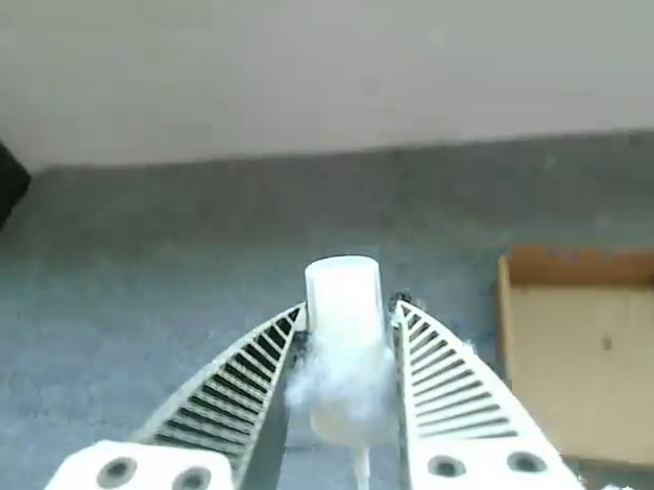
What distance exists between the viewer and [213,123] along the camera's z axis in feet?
1.677

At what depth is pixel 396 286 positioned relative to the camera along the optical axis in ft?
1.415

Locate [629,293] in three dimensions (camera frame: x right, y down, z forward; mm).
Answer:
(250, 40, 390)

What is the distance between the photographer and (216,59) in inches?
17.43

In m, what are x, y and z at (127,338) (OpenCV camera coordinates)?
(-0.189, 0.089, 0.450)

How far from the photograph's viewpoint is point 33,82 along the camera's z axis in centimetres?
48.0

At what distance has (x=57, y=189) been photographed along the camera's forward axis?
572mm

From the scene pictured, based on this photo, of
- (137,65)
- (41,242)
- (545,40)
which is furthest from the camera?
(41,242)

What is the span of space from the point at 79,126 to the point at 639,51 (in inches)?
22.03

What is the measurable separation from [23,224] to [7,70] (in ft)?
0.579

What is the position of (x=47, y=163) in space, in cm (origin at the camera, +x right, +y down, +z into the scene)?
(-34.5, -10.1, 58.5)

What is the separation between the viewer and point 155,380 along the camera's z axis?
422 mm

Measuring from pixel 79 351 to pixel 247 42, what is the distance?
0.329 meters

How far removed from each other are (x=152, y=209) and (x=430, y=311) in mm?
325

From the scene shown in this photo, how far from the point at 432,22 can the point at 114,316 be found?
1.311ft

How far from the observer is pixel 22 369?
0.451 metres

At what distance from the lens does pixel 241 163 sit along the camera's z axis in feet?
1.784

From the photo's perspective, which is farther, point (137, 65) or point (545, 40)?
point (137, 65)

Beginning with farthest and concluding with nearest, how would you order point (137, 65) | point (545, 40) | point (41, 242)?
point (41, 242), point (137, 65), point (545, 40)

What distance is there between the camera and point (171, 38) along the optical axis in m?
0.426

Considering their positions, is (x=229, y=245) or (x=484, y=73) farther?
(x=229, y=245)

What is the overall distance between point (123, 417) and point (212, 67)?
328 mm

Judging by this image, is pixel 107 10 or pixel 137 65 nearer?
pixel 107 10
